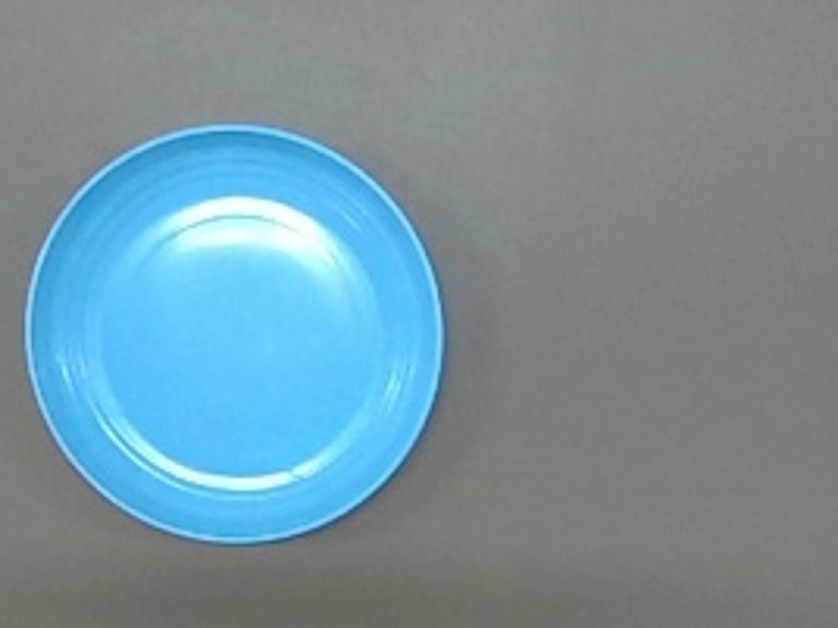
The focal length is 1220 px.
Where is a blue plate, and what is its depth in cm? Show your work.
Pixel: (236, 335)
Endpoints: (84, 184), (382, 482)
Size in the image = sqrt((382 - 84)^2 + (482 - 184)^2) = 421 px
Actual size: about 19.9 cm
Distance from the camera = focal length * actual size / size in the image = 1220 * 19.9 / 421 = 57.7 cm
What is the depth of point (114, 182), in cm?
56.8
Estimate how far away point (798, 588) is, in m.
0.622
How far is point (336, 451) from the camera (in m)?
0.596
